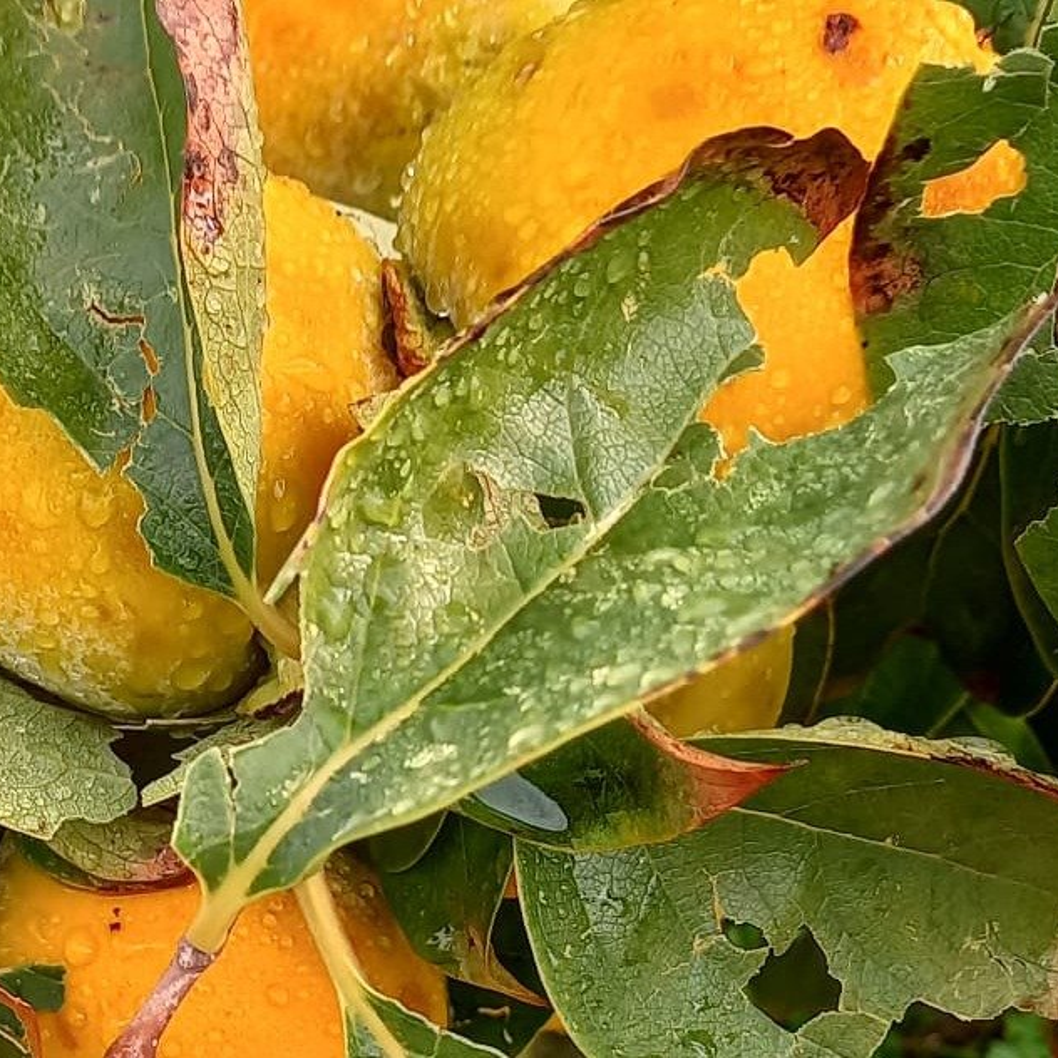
- What's the z-distance of the spot at (456,593) from the camera, in inches? Format: JSON
- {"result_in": 9.8}
- Depth of the insect-chewed leaf at (576,529) from the viewer, in inches? Format: JSON
- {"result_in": 9.6}
- Please give distance of the hail-damaged fruit at (77,518) from the insect-chewed leaf at (576,529). I need it in inches. Format: JSON
- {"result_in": 2.2}
- From the spot at (867,899), how far is the spot at (106,409), in inches? Format: JSON
- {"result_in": 3.8}
- Tell me the distance between the camera and the hail-damaged fruit at (77,518). I need it in inches. Format: JSON
- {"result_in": 10.9}
- Estimate how far from the lens the spot at (867,899) is. I need it in inches. Format: JSON
- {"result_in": 11.0}
